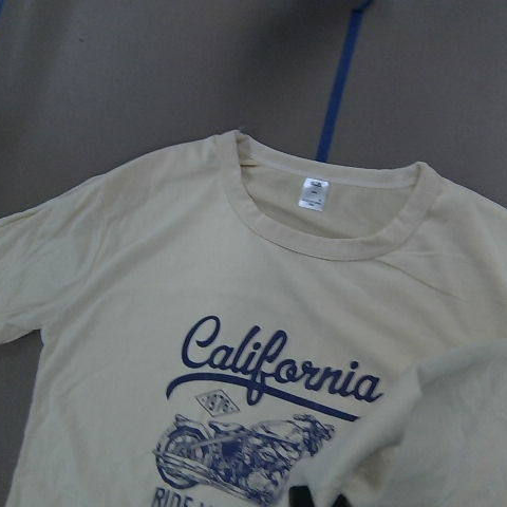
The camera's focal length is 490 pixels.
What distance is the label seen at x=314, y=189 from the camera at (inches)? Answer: 16.4 in
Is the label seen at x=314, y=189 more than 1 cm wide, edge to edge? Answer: Yes
